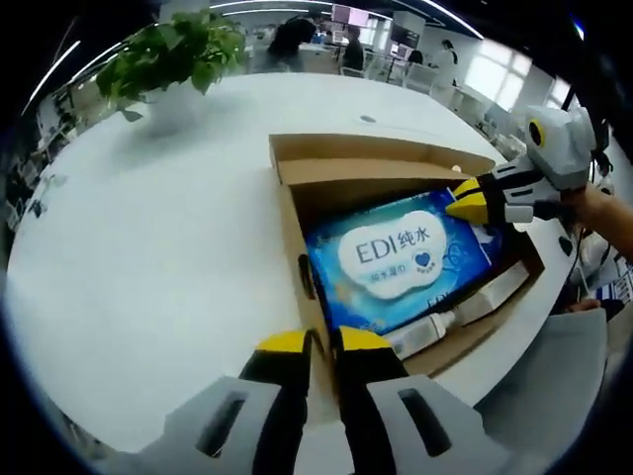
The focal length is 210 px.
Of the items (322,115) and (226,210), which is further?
(322,115)

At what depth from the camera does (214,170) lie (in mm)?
285

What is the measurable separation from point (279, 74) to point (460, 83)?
189.04 inches

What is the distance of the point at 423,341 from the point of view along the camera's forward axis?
0.15 metres

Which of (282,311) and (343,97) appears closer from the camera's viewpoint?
(282,311)

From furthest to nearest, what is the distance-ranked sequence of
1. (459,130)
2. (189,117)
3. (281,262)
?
(459,130)
(189,117)
(281,262)

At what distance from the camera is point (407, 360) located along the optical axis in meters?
0.14

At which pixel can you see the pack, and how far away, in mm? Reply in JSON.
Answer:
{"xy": [390, 263], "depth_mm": 179}

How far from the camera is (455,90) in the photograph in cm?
294.5

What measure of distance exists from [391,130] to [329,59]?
272.5cm

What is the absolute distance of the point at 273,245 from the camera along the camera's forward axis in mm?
225

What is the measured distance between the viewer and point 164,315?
157mm

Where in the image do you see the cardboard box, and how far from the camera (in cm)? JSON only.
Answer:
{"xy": [292, 233], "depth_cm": 14.3}

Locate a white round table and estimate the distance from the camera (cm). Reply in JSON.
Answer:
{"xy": [148, 247], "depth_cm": 19.5}

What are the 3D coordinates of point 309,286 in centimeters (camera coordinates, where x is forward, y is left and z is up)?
(12.5, 0.9, -3.1)

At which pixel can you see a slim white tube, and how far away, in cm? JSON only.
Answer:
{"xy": [444, 322], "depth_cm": 17.1}

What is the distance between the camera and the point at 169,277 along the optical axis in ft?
0.59

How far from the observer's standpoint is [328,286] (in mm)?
172

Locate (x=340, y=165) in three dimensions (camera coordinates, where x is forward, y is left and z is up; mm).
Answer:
(265, -22, 92)

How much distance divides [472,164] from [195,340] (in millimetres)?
437

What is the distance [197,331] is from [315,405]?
0.421ft
